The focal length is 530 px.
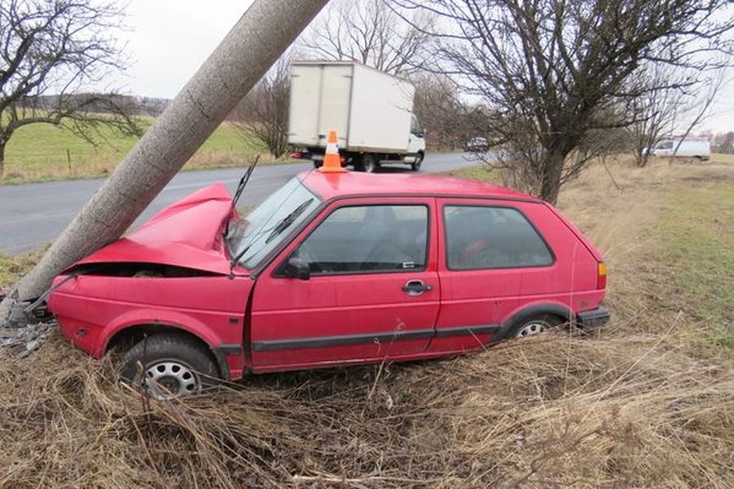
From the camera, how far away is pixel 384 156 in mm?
21344

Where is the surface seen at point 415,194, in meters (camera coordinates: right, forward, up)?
(0.33, 3.54, 0.34)

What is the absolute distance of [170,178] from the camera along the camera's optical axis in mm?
3773

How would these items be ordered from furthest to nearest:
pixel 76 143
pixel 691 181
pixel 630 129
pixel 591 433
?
pixel 76 143
pixel 691 181
pixel 630 129
pixel 591 433

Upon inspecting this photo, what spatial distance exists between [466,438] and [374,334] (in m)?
0.87

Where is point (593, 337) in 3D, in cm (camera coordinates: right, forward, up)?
(173, 403, -71)

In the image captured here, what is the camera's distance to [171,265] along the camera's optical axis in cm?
313

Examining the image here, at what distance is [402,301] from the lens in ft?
11.1

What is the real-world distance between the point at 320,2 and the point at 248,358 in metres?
2.20

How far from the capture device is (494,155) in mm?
7988

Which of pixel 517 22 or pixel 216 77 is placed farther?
pixel 517 22

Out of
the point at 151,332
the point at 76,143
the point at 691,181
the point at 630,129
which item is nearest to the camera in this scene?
the point at 151,332

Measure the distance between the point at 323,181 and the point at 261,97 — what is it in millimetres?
25657

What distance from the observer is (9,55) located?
1789cm

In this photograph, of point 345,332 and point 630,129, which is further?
point 630,129

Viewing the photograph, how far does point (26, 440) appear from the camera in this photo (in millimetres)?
2623

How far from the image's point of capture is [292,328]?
3.22m

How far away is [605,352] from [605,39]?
11.5ft

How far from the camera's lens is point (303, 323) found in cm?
323

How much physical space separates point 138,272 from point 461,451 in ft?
7.19

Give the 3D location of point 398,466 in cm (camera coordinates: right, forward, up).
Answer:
(16, 267, -113)

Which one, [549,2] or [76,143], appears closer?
[549,2]

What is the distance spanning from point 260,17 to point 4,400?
2618 mm
